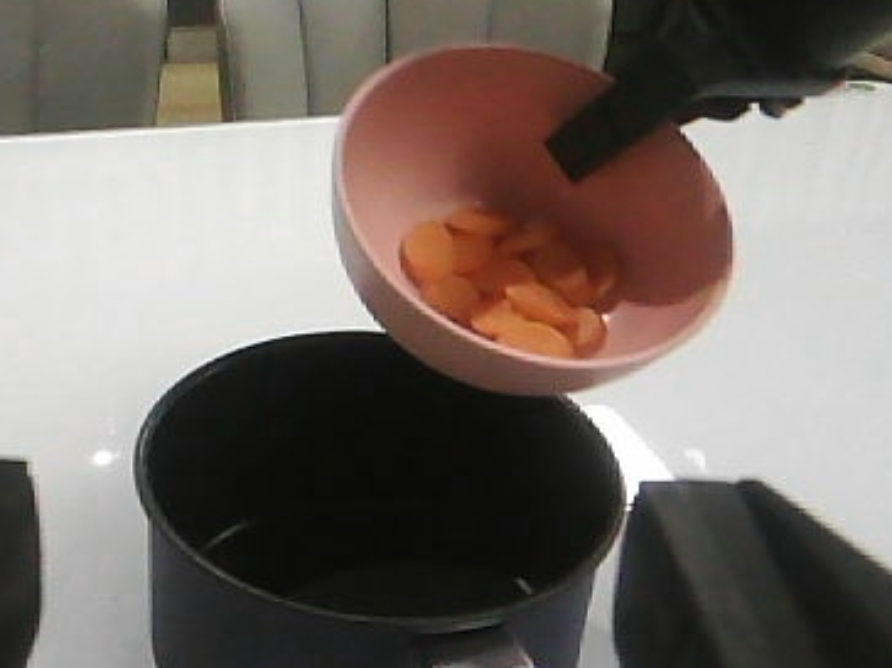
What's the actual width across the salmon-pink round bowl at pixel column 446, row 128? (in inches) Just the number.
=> 5.1
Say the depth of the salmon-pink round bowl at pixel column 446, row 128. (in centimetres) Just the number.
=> 43.0
